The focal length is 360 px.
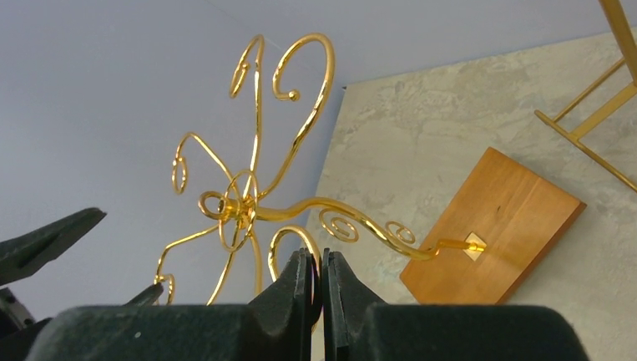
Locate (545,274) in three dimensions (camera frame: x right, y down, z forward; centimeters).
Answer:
(24.5, 10.1, 38.2)

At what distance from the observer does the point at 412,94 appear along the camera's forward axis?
616 mm

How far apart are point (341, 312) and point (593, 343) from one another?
15.03 inches

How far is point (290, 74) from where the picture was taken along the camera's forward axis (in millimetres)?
721

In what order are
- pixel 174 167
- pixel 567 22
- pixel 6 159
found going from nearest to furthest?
1. pixel 567 22
2. pixel 6 159
3. pixel 174 167

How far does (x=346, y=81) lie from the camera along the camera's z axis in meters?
0.754

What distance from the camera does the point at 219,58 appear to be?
0.634m

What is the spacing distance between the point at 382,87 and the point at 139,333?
27.14 inches

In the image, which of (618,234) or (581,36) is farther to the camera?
(581,36)

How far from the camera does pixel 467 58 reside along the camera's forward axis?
1.787 ft

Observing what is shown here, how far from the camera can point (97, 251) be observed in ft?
1.802

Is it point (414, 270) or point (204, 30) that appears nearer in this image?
point (414, 270)

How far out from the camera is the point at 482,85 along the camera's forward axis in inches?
20.23

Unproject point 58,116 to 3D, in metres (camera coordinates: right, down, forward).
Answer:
(-0.364, -0.089, 0.508)

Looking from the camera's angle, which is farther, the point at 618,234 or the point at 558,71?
the point at 558,71

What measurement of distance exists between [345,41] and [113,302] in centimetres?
56.4

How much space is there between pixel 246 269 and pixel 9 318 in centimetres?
46.8

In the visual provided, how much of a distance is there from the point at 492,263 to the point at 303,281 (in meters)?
0.375

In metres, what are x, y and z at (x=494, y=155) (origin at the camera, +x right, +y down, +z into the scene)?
(0.215, -0.031, 0.438)

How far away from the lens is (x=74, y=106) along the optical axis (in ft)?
1.699

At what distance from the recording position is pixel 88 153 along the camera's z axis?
0.532m

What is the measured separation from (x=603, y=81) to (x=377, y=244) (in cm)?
35.6

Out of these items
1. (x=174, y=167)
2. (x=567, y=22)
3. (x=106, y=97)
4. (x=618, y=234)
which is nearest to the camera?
(x=618, y=234)
